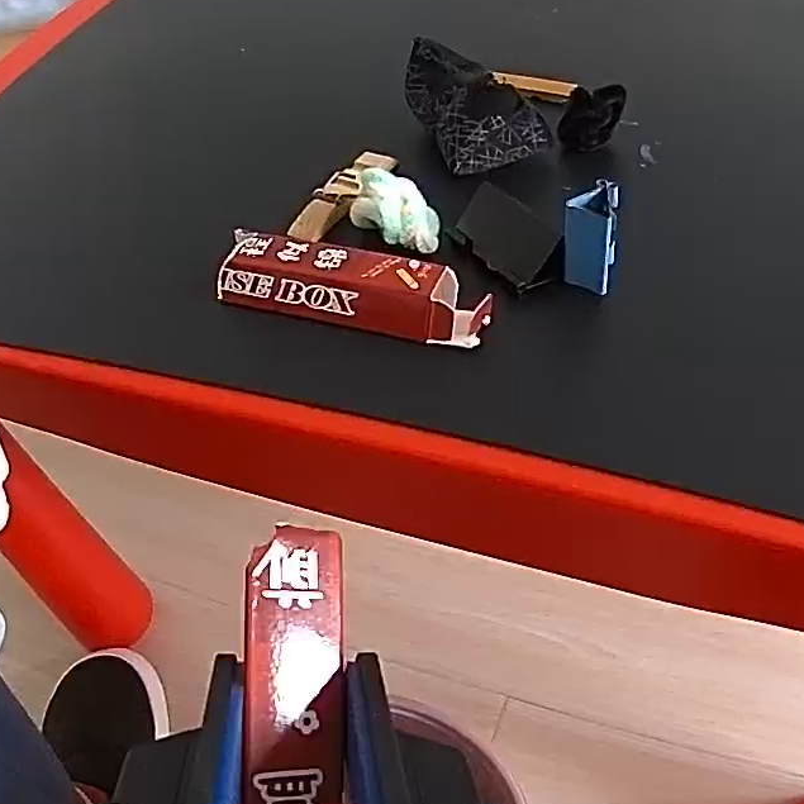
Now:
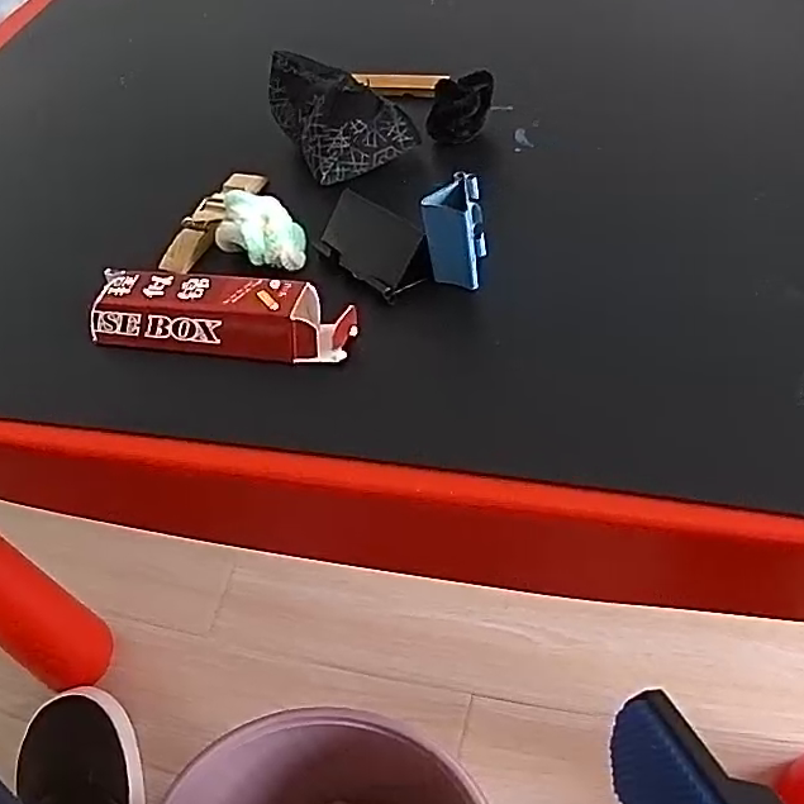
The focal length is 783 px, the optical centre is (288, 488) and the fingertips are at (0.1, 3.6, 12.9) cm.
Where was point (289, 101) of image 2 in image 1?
[426, 88]
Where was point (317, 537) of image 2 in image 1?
[433, 516]
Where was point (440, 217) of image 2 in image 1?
[582, 220]
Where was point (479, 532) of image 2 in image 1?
[594, 526]
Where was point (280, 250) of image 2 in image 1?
[415, 231]
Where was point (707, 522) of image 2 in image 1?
[797, 538]
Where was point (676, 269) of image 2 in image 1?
[786, 299]
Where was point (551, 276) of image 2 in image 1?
[670, 290]
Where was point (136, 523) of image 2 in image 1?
[246, 485]
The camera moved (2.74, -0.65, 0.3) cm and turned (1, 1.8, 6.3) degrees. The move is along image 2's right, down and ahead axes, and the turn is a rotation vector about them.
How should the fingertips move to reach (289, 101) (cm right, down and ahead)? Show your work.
In image 1: (426, 88)
Lens distortion: too large to triangulate
Depth: about 28.1 cm
Right of the camera: about 0.0 cm
Down from the camera: about -15.2 cm
Offset = (right, down, depth) - fingertips = (0.0, -15.2, 28.1) - (0.1, 3.6, 12.9) = (-0.1, -18.8, 15.2) cm
If I closed now, would that point be between the fingertips? no
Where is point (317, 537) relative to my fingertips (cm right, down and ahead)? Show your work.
In image 1: (433, 516)
Lens distortion: small
Without the rotation = (433, 516) rotated by (-1, -1.8, -6.3) degrees = (411, 515)
Disparity in x = 411 - 317 = 94 px
Pixels from centre = 411 - 288 = 123 px
Depth = (focal length * move right - pixels from centre * move ahead) / disparity = (783 * 2.74 - 123 * 0.3) / 94 = (2145.42 - 36.9) / 94 = 2108.52 / 94 = 22.4 cm
Right of the camera = (x - centre x) * depth / focal length = (317 - 288) * 22.4 / 783 = 0.8 cm
Down from the camera = (y - centre y) * depth / focal length = (537 - 488) * 22.4 / 783 = 1.4 cm
Offset = (right, down, depth) - fingertips = (0.8, 1.4, 22.4) - (0.1, 3.6, 12.9) = (0.7, -2.2, 9.5) cm
If I closed now, would that point be between the fingertips? no
